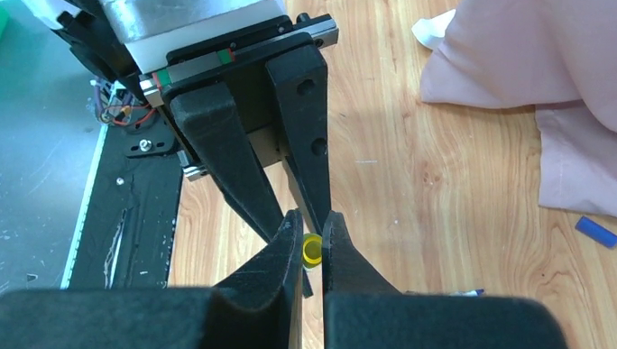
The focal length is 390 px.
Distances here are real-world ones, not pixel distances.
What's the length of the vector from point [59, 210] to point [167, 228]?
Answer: 0.153 meters
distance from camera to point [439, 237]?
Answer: 0.346 meters
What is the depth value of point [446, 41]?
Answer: 0.331 meters
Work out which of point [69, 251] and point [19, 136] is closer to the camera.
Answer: Point [69, 251]
